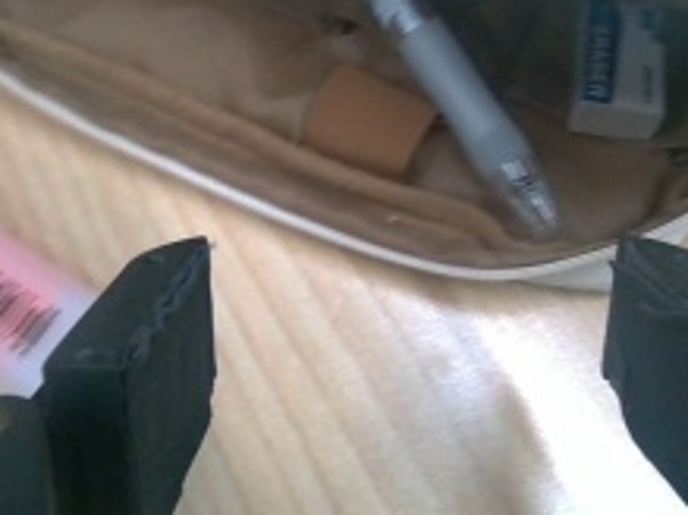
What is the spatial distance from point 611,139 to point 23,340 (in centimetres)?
13.1

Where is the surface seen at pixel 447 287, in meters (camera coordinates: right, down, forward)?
(0.023, 0.006, 0.149)

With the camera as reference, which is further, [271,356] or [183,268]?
[271,356]

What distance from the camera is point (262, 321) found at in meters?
0.148

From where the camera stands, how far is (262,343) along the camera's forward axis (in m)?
0.146

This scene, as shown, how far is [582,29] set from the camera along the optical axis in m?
0.155

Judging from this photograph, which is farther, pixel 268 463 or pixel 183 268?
pixel 268 463

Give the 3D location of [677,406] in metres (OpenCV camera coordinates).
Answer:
(0.040, 0.018, 0.082)

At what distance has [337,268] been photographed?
0.152 m

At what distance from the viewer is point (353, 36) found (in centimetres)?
16.3

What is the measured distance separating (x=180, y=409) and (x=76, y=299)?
2.59 inches

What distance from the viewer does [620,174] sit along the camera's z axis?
0.493ft

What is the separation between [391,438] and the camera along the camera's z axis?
138mm

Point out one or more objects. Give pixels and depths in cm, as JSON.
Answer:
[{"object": "silver pen", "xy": [444, 64], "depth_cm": 15.1}, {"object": "white eraser", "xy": [614, 64], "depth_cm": 14.8}]

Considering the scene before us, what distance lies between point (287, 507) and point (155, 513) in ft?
0.214

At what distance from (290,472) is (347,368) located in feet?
0.077

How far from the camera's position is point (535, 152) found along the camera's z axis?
0.506ft
